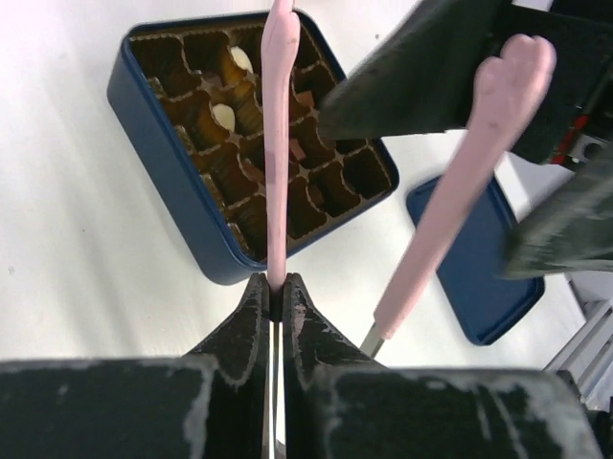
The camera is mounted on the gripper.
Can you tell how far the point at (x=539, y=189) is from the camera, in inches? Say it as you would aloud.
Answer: twenty-six inches
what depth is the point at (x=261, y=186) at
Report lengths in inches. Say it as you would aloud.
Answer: twelve inches
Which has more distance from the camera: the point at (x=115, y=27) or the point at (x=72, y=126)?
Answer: the point at (x=115, y=27)
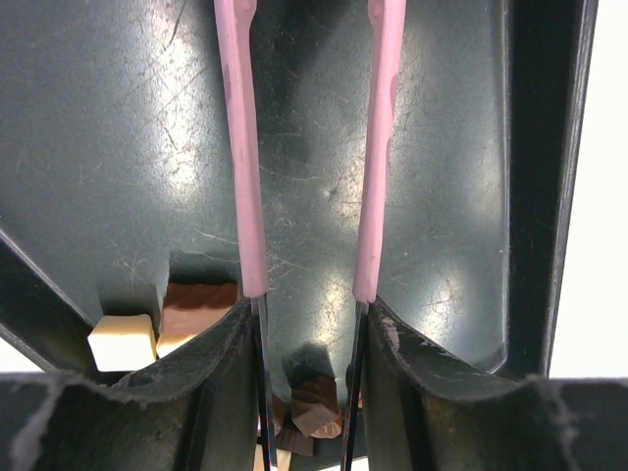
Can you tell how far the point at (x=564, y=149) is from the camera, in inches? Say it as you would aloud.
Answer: six inches
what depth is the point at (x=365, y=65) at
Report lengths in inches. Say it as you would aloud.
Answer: six inches
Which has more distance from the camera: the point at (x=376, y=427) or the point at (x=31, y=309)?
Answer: the point at (x=31, y=309)
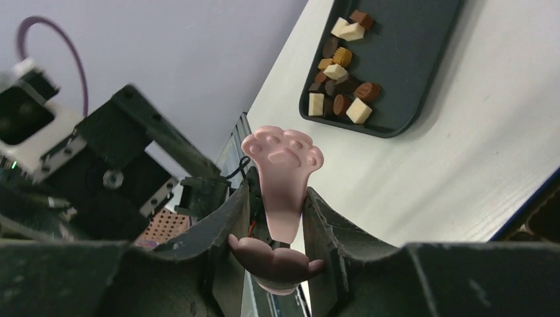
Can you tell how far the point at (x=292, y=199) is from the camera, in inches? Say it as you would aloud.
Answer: five inches
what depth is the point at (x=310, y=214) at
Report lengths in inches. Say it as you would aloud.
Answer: four inches
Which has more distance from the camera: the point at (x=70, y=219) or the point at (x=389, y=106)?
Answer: the point at (x=389, y=106)
